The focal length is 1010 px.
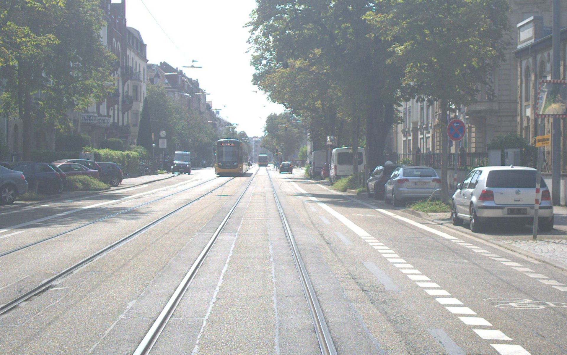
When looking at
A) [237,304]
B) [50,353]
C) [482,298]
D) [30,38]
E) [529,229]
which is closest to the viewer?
[50,353]

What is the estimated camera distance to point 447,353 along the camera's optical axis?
322 inches

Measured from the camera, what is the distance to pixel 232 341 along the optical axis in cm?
832

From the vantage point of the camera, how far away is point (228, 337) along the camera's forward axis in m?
8.56

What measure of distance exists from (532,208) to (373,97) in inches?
1128

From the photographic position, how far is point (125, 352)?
7.82 meters

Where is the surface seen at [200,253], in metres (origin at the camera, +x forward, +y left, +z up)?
(15.93, 1.28, -1.24)

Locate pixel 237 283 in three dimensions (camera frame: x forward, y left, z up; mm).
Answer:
(12132, 531, -1301)

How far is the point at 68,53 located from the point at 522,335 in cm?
4028

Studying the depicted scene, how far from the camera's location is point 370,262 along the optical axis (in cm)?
1509

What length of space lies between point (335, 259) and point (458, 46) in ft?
50.8

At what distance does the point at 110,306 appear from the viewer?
33.3ft

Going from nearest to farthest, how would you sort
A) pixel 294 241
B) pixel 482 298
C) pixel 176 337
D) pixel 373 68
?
pixel 176 337 < pixel 482 298 < pixel 294 241 < pixel 373 68

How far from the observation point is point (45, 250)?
53.2ft

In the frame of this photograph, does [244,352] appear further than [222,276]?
No

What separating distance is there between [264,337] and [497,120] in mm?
64048

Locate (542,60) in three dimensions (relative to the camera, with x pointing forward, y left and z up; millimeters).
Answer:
(57571, -14863, 6390)

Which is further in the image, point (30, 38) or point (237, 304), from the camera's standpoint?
point (30, 38)

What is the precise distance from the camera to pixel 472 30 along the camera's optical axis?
28394 millimetres

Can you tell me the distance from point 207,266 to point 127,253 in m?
2.12

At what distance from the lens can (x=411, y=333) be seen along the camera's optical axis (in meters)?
8.94

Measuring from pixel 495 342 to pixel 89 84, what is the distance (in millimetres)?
45131

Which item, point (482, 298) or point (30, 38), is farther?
point (30, 38)
